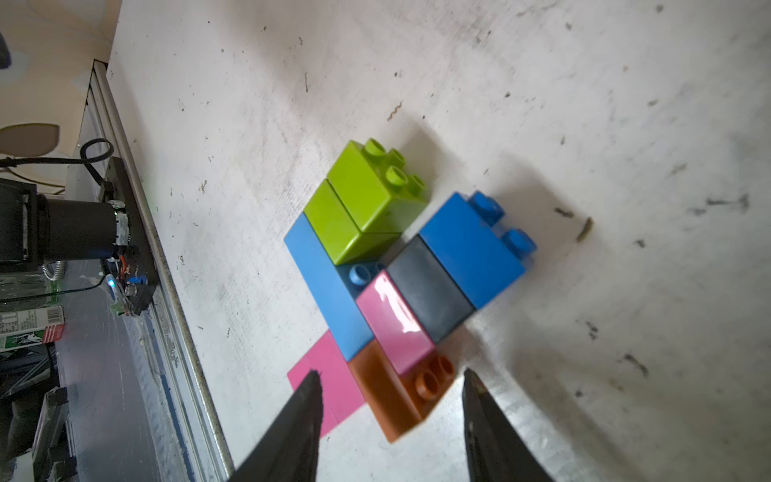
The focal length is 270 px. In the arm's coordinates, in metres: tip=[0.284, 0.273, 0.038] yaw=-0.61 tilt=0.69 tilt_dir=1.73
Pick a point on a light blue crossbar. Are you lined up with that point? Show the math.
Light blue crossbar: pixel (330, 288)
Going straight down, the gripper lands at: (396, 386)
Offset right in the picture ≈ -0.034 m
Offset up in the picture ≈ 0.030 m
Picture right, in the arm's axes = (cos(yaw), sin(yaw)) = (cos(-0.61), sin(-0.61)) = (0.820, -0.573)
Picture up, in the arm's axes = (-sin(yaw), cos(yaw)) = (0.573, 0.820)
Move = offset right × picture right + offset up × picture up = -0.034 × (0.820, -0.573) + 0.030 × (0.573, 0.820) = (-0.011, 0.044) m
Goal = tip + move = (0.284, 0.273) + (-0.011, 0.044) = (0.273, 0.317) m
Distance to move = √((-0.011)² + 0.044²) = 0.045 m
Lined up (within 0.02 m)? 0.045 ≥ 0.02, so no
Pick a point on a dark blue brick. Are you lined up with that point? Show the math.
Dark blue brick: pixel (466, 250)
Going straight down, the gripper lands at: (396, 386)
Offset right in the picture ≈ 0.025 m
Offset up in the picture ≈ 0.047 m
Picture right, in the arm's axes = (cos(yaw), sin(yaw)) = (cos(-0.61), sin(-0.61)) = (0.820, -0.573)
Picture up, in the arm's axes = (-sin(yaw), cos(yaw)) = (0.573, 0.820)
Move = offset right × picture right + offset up × picture up = 0.025 × (0.820, -0.573) + 0.047 × (0.573, 0.820) = (0.047, 0.024) m
Goal = tip + move = (0.284, 0.273) + (0.047, 0.024) = (0.331, 0.297) m
Distance to move = √(0.047² + 0.024²) = 0.053 m
Lined up (within 0.02 m)? 0.053 ≥ 0.02, so no
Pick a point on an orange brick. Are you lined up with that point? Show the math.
Orange brick: pixel (396, 400)
Going straight down, the gripper lands at: (396, 386)
Offset right in the picture ≈ 0.001 m
Offset up in the picture ≈ -0.004 m
Picture right, in the arm's axes = (cos(yaw), sin(yaw)) = (cos(-0.61), sin(-0.61)) = (0.820, -0.573)
Picture up, in the arm's axes = (-sin(yaw), cos(yaw)) = (0.573, 0.820)
Move = offset right × picture right + offset up × picture up = 0.001 × (0.820, -0.573) + (-0.004) × (0.573, 0.820) = (-0.001, -0.004) m
Goal = tip + move = (0.284, 0.273) + (-0.001, -0.004) = (0.283, 0.269) m
Distance to move = √((-0.001)² + (-0.004)²) = 0.004 m
Lined up (within 0.02 m)? 0.004 < 0.02, so yes
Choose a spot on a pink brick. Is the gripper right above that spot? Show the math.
Pink brick: pixel (392, 322)
Going straight down, the gripper lands at: (396, 386)
Offset right in the picture ≈ -0.001 m
Offset up in the picture ≈ 0.021 m
Picture right, in the arm's axes = (cos(yaw), sin(yaw)) = (cos(-0.61), sin(-0.61)) = (0.820, -0.573)
Picture up, in the arm's axes = (-sin(yaw), cos(yaw)) = (0.573, 0.820)
Move = offset right × picture right + offset up × picture up = -0.001 × (0.820, -0.573) + 0.021 × (0.573, 0.820) = (0.011, 0.018) m
Goal = tip + move = (0.284, 0.273) + (0.011, 0.018) = (0.295, 0.291) m
Distance to move = √(0.011² + 0.018²) = 0.021 m
Lined up (within 0.02 m)? 0.021 ≥ 0.02, so no
